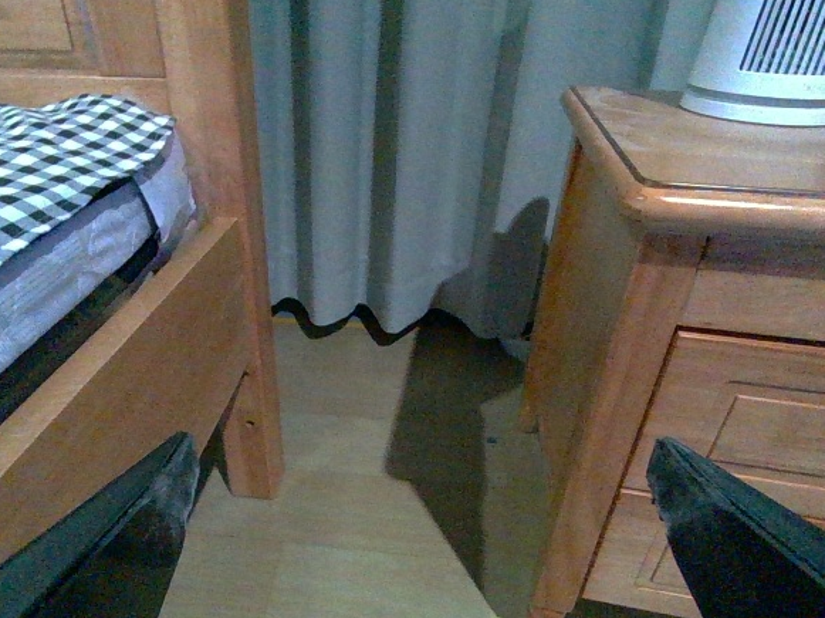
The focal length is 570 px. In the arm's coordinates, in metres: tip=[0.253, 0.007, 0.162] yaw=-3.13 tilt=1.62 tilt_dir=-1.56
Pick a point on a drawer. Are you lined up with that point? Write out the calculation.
Drawer: pixel (757, 287)
Going straight down, the gripper lands: below the image
Offset right in the image ≈ 0.233 m
Offset up in the image ≈ 0.241 m
Image right, in the arm's axes = (cos(yaw), sin(yaw)) = (cos(-3.13), sin(-3.13)) = (-1.000, -0.012)
Image up, in the arm's axes = (-sin(yaw), cos(yaw)) = (0.012, -1.000)
Move = offset right × image right + offset up × image up = 0.233 × (-1.000, -0.012) + 0.241 × (0.012, -1.000) = (-0.230, -0.244) m
Goal = tip + move = (0.253, 0.007) + (-0.230, -0.244) = (0.023, -0.237) m
Distance to move = √((-0.230)² + (-0.244)²) = 0.335 m
Lined up (within 0.02 m)? 0.335 ≥ 0.02, so no
